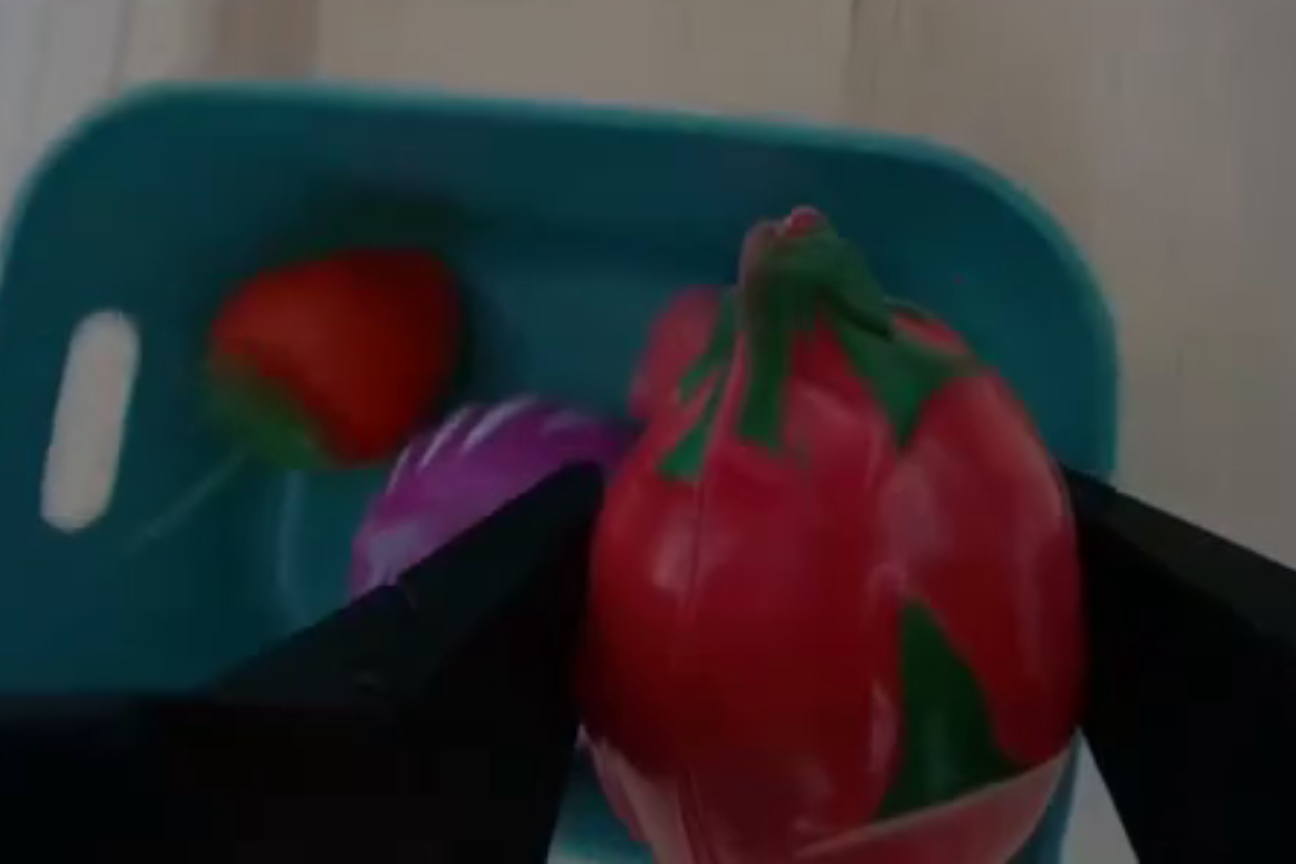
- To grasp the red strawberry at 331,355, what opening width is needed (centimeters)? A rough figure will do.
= 4
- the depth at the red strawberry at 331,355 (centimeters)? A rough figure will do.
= 15
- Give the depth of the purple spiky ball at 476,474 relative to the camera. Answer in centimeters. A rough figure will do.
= 14
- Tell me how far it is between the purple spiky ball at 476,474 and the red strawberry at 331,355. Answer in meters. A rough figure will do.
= 0.03
